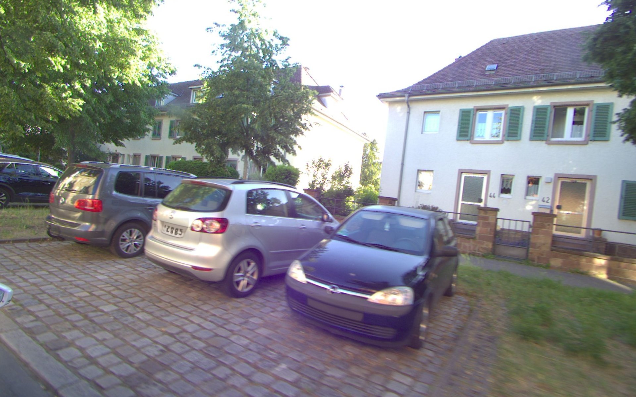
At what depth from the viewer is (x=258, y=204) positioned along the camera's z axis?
4763 mm

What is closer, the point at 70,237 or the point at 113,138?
the point at 70,237

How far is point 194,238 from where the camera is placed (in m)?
4.18

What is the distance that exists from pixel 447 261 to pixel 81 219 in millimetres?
5832

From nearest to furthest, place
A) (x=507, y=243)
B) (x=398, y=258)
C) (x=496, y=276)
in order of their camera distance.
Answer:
(x=398, y=258) < (x=496, y=276) < (x=507, y=243)

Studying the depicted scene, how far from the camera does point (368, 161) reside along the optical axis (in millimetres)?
37774

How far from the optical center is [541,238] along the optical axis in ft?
31.4

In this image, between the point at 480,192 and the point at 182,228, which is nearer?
the point at 182,228

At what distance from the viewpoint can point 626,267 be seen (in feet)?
28.1

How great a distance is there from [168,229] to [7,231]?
16.6 ft

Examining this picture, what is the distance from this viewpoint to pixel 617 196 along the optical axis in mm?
11739

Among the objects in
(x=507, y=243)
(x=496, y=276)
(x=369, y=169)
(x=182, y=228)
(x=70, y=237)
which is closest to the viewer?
(x=182, y=228)

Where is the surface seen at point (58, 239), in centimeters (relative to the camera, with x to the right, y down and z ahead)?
(-450, 54, 564)

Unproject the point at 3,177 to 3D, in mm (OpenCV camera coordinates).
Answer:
(-9799, -884, 10128)

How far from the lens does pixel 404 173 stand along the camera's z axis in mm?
15783

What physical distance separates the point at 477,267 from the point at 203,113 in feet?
27.9

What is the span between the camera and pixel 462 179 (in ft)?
48.0

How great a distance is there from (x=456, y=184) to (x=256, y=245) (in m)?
12.3

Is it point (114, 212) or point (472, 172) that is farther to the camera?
point (472, 172)

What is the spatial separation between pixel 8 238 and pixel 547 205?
16199mm

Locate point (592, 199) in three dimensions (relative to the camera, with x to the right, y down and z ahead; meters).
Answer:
(10.12, -0.27, 12.11)

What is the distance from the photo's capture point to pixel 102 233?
5.46 m

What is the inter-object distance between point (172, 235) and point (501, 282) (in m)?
5.70
